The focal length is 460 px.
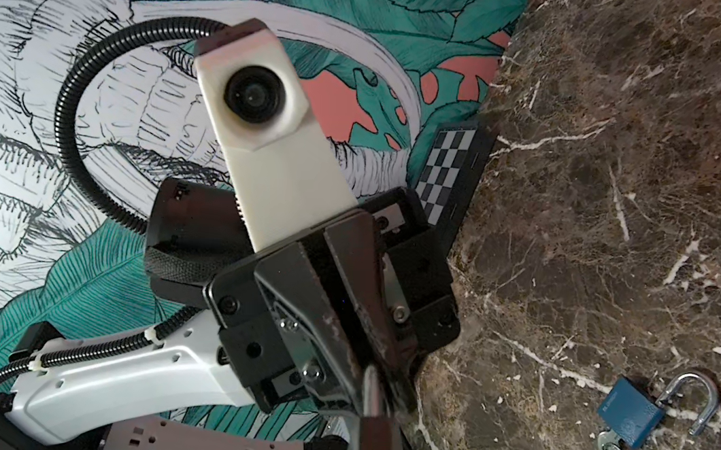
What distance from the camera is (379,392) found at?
0.379 feet

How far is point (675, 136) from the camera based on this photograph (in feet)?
1.311

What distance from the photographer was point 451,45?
2.484 ft

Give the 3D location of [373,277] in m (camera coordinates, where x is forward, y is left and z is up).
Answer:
(0.153, -0.004, -0.017)

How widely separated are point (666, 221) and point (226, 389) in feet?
1.216

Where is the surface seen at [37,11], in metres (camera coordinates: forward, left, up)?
(0.594, 0.410, 0.253)

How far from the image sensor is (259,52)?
0.516 feet

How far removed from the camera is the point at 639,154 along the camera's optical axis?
1.401ft

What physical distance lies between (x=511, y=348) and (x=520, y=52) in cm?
42.3

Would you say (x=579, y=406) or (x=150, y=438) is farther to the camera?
(x=150, y=438)

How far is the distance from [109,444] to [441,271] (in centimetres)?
35.9

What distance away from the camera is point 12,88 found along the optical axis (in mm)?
603

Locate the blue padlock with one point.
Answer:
(633, 421)

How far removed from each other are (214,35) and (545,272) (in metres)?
0.416

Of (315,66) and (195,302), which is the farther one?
(315,66)

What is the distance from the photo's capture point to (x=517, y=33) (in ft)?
2.330

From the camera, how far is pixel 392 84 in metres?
0.744

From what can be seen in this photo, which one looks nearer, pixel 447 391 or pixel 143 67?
pixel 447 391
